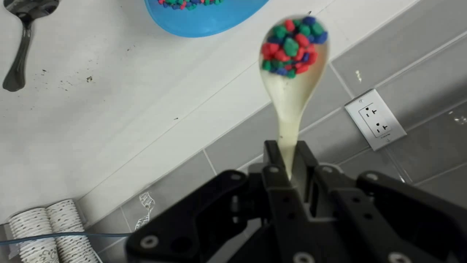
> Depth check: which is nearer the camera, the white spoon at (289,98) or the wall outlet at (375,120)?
The white spoon.
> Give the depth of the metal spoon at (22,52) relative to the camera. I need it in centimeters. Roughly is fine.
30cm.
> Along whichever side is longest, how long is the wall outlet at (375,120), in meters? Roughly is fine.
0.11m.
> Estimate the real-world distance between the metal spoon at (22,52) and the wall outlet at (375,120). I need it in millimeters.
587mm.
